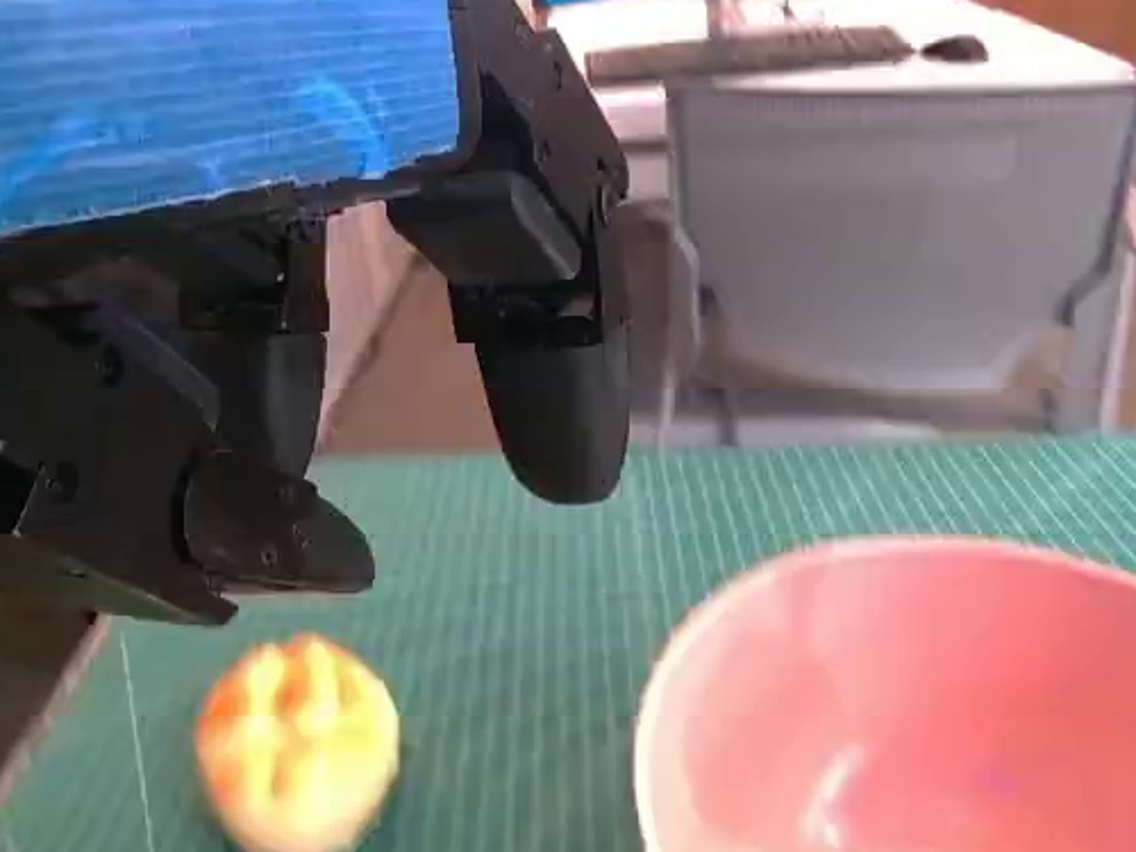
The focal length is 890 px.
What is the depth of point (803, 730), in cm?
29.1
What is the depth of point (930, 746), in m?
0.29
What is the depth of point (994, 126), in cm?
86.4
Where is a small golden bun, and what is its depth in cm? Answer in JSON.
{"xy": [296, 741], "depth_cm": 31.1}
